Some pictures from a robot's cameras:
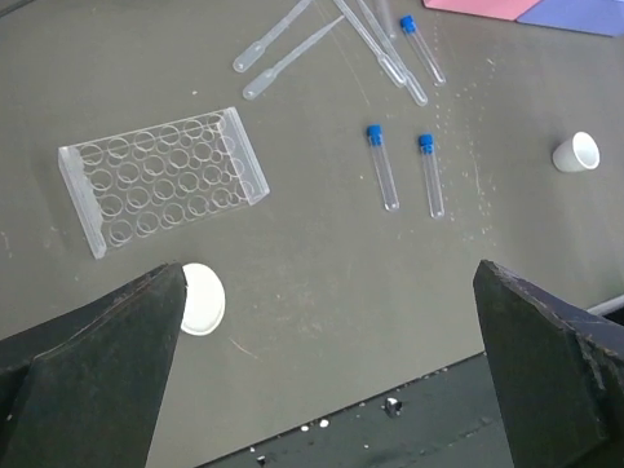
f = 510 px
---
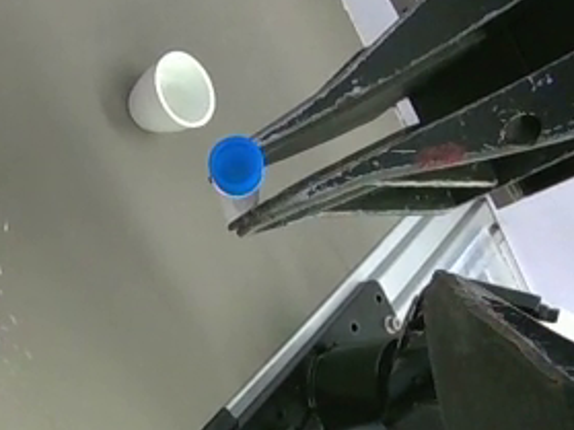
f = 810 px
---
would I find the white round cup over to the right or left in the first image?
right
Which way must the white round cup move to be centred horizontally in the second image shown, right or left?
right
